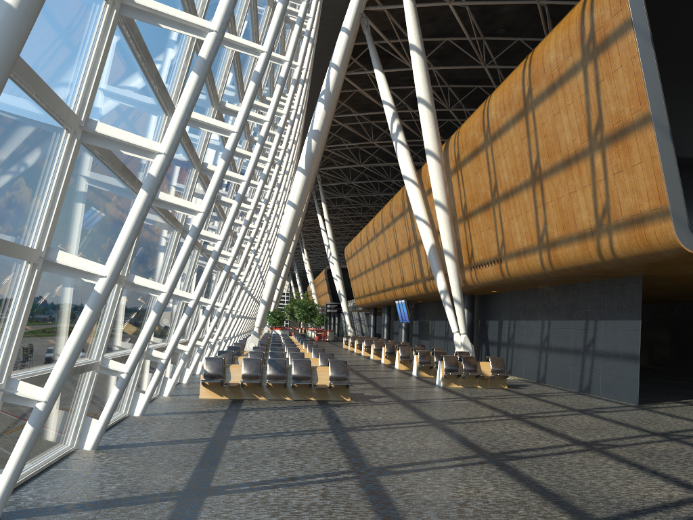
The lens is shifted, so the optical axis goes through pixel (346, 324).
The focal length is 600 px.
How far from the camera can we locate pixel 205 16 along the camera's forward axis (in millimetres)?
8057

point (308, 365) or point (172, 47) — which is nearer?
point (172, 47)

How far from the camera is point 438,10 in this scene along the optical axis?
2964cm

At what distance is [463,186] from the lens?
63.4 ft

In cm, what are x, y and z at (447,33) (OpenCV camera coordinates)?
(546, -1572, 3221)

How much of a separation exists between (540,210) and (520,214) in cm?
112

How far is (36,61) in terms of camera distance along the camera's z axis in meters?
4.06

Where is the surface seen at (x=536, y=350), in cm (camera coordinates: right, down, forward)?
(618, 83, 1942)

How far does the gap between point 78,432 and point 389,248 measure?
85.4 feet

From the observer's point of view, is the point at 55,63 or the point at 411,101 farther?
the point at 411,101

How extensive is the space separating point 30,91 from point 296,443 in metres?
5.54

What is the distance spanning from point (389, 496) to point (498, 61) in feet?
119

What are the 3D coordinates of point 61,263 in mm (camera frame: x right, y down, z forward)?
(-2311, -496, 4845)

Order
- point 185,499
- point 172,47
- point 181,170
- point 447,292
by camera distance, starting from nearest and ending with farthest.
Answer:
point 185,499 → point 172,47 → point 181,170 → point 447,292

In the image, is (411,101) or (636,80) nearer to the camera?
(636,80)

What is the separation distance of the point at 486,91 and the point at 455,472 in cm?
3925

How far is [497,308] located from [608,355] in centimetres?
790

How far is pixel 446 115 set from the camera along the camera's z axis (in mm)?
45636

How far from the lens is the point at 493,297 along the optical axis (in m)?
23.4

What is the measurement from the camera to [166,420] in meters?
9.90

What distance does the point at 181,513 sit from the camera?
5.19 m

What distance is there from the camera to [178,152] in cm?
874

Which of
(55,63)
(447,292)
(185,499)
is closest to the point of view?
(55,63)
